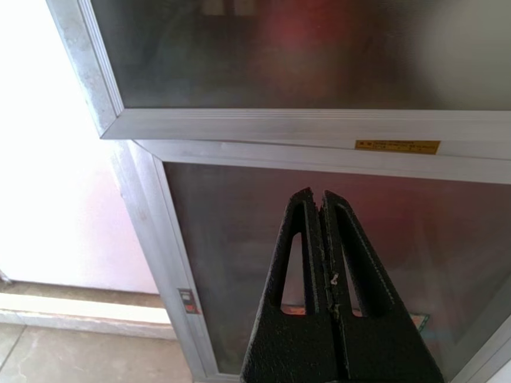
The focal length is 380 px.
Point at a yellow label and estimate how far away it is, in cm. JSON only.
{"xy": [396, 146], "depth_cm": 40.0}
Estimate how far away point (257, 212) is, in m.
0.51
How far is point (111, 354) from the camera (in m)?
1.18
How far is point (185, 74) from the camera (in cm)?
37.8
